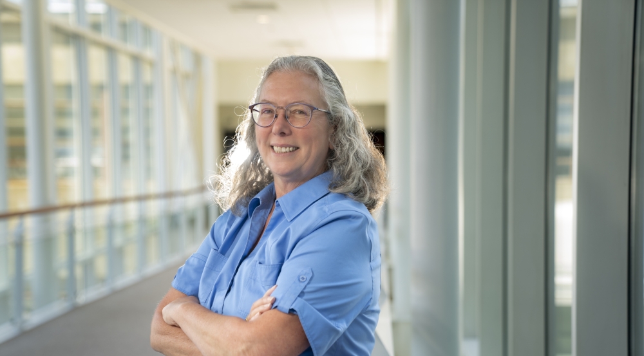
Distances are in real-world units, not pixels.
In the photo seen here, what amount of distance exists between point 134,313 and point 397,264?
116 inches

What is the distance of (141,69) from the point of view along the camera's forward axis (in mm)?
10648

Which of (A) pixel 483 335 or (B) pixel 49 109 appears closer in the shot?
(A) pixel 483 335

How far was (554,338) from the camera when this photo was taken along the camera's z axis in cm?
250

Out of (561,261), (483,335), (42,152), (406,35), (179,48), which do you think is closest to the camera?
(561,261)

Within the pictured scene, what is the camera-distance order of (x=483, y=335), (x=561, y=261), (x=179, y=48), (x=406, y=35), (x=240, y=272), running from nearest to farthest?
(x=240, y=272) → (x=561, y=261) → (x=483, y=335) → (x=406, y=35) → (x=179, y=48)

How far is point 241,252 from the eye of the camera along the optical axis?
181cm

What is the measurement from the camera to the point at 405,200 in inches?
227

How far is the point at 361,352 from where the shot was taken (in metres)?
1.64

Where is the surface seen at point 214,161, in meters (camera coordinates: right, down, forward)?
(-2.71, -0.41, 14.20)

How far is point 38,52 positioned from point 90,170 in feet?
7.56

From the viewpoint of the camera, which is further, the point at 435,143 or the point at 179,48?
the point at 179,48

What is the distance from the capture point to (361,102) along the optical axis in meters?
15.5

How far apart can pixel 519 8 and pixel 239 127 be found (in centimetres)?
131

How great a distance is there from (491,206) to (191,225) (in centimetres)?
874

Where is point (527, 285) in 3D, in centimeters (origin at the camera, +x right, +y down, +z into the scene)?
(92, 48, 251)

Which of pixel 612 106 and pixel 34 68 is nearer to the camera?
pixel 612 106

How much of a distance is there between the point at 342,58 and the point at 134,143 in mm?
5146

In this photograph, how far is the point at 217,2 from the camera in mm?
7504

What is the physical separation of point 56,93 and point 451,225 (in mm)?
6926

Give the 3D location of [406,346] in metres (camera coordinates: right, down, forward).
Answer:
(0.70, 1.41, 4.69)

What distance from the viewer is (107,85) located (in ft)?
31.1

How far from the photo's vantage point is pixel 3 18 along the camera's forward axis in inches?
268
